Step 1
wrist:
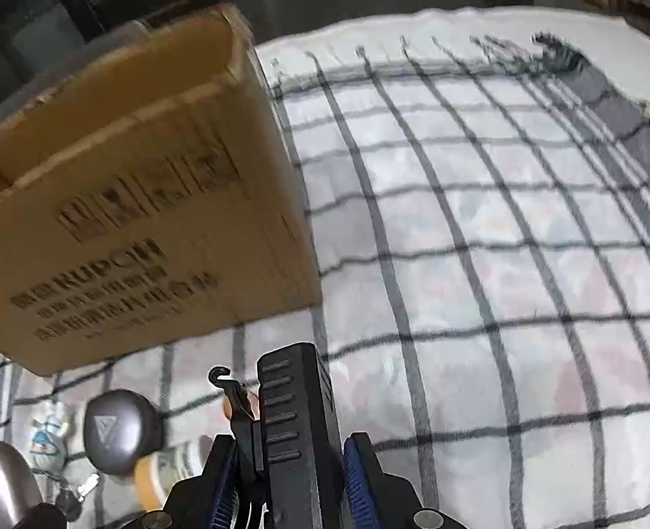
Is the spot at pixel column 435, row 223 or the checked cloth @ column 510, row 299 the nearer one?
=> the checked cloth @ column 510, row 299
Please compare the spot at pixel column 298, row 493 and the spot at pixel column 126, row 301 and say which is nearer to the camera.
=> the spot at pixel column 298, row 493
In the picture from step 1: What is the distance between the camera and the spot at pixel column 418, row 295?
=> 0.232 metres
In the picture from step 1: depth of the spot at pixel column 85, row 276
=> 0.172 metres
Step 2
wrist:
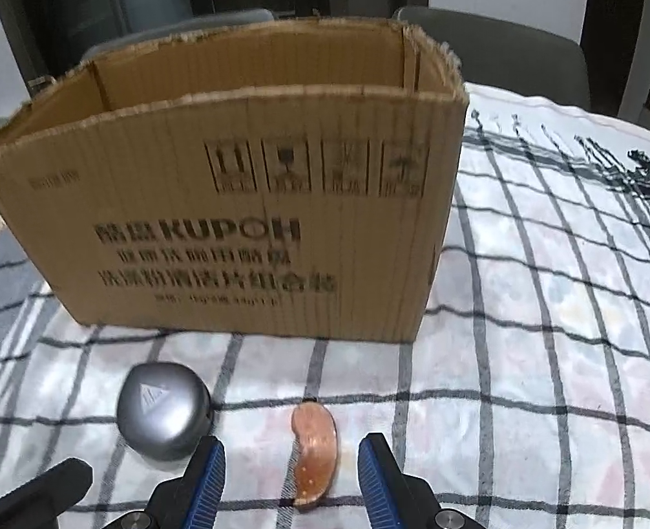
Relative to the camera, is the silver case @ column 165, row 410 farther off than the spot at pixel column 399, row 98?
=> yes
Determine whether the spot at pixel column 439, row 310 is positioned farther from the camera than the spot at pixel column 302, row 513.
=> yes
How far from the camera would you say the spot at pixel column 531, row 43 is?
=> 0.543 metres
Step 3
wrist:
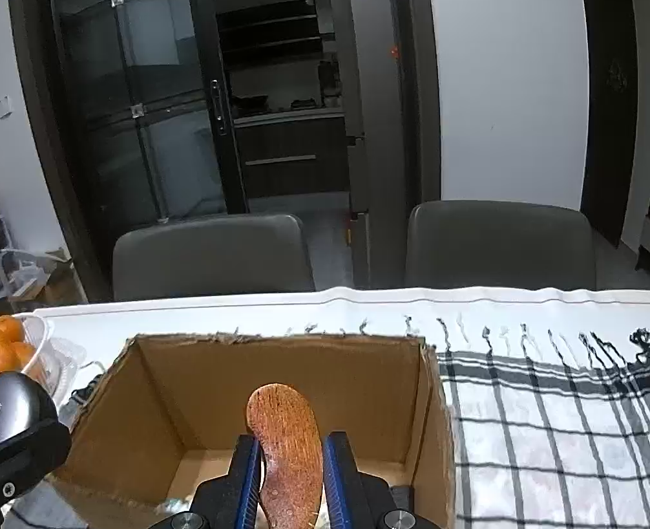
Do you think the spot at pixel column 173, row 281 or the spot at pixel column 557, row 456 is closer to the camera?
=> the spot at pixel column 557, row 456
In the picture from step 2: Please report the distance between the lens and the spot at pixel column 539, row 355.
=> 0.220 metres
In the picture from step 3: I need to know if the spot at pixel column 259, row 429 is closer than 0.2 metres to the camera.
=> yes
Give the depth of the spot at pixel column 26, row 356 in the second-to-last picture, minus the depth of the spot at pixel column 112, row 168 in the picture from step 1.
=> 0.096 metres
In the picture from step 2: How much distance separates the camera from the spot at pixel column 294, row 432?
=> 0.191 metres
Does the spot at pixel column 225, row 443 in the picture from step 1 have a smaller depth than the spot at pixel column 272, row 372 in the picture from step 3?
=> yes
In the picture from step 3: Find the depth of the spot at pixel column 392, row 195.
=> 1.621 metres
